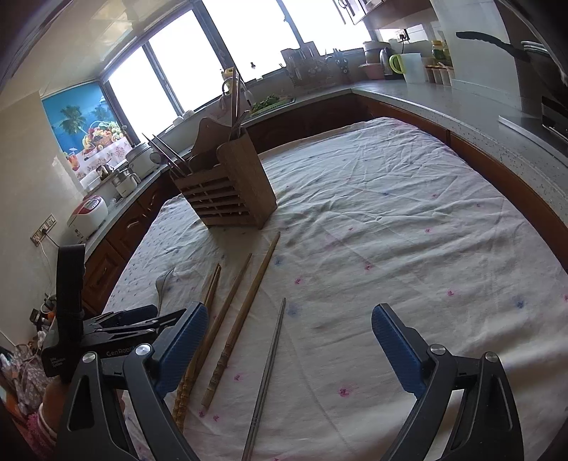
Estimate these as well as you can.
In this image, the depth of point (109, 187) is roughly 1.359 metres.
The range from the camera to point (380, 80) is 1.023 metres.
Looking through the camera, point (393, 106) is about 0.549 metres away.
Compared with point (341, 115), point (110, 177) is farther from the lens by 0.264 metres.
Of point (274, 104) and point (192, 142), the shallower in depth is point (274, 104).
